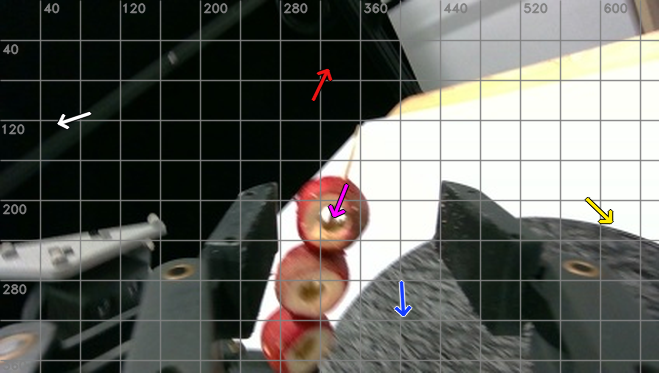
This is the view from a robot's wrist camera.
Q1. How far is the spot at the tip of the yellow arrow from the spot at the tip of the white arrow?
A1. roughly 134.8 cm

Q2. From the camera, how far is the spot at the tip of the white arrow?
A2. roughly 105.7 cm

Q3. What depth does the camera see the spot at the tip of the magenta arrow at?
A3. roughly 12.2 cm

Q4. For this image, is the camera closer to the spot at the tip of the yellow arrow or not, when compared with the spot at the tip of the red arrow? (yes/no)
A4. yes

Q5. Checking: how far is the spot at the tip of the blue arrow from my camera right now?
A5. roughly 22.1 cm

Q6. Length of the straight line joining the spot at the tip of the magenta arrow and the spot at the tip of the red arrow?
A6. roughly 150.9 cm

